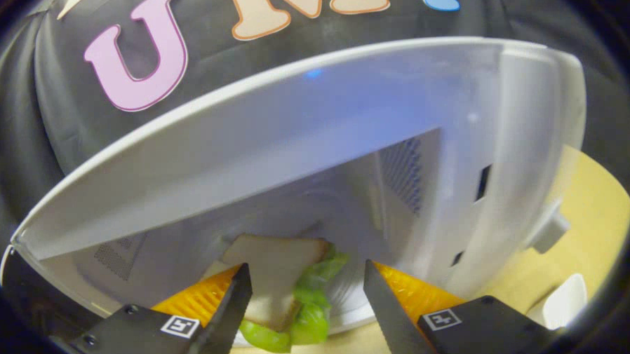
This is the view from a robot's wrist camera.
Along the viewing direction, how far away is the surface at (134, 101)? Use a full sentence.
The distance from the camera to the surface at (134, 101) is 14 inches.

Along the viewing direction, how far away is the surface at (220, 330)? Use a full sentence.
The distance from the camera to the surface at (220, 330) is 3 inches.

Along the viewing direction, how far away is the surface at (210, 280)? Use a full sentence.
The distance from the camera to the surface at (210, 280) is 4 inches.

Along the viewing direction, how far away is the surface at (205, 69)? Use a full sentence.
The distance from the camera to the surface at (205, 69) is 14 inches.

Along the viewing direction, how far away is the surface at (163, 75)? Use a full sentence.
The distance from the camera to the surface at (163, 75) is 14 inches.

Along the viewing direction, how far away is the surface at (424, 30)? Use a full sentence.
The distance from the camera to the surface at (424, 30) is 15 inches.

